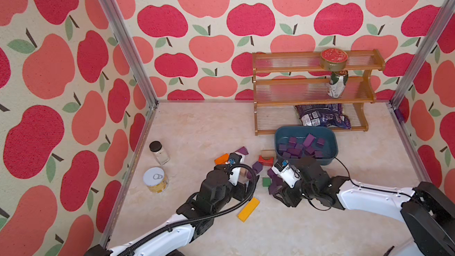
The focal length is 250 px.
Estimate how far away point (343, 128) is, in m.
1.077
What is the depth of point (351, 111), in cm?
118.5
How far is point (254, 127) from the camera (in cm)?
110.1
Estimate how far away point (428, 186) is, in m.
0.491
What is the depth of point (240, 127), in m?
1.131
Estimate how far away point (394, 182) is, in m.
0.707
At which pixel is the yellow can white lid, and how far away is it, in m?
(154, 178), 0.910 m
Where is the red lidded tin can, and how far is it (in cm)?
(335, 59), 90.4 cm
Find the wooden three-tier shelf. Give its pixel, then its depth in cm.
(291, 90), 121.1 cm
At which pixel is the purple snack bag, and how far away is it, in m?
(309, 115), 1.085 m
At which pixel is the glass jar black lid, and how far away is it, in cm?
(156, 147), 94.6 cm
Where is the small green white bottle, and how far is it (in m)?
(338, 81), 0.963 m
